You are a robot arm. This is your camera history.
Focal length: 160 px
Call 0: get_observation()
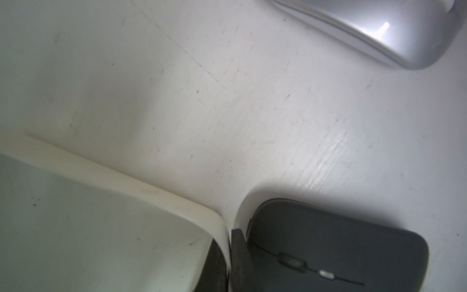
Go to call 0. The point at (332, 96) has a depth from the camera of 98 millimetres.
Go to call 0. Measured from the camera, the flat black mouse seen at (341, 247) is 95 millimetres away.
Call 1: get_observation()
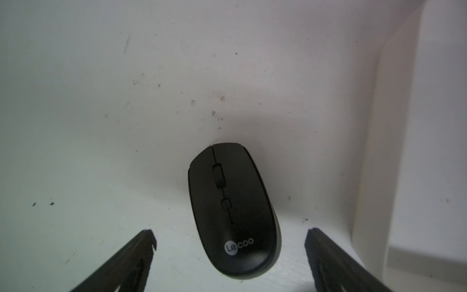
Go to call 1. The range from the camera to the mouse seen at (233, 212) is 118 millimetres.
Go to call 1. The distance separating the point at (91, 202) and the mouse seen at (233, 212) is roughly 143 millimetres.
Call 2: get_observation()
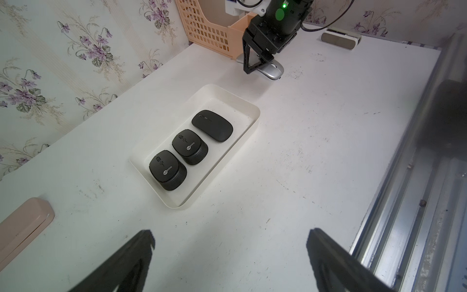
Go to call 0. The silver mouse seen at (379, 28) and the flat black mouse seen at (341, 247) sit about 112 millimetres from each other.
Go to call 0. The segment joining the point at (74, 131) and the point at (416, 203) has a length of 224 millimetres.
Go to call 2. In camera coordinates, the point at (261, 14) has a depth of 283 millimetres.
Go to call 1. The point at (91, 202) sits 158 millimetres from the camera.
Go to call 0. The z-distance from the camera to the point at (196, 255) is 108 millimetres.
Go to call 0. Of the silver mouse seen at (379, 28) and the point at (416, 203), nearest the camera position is the silver mouse seen at (379, 28).
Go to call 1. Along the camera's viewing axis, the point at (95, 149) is 159 millimetres out.
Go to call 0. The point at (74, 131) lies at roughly 108 millimetres from the camera.
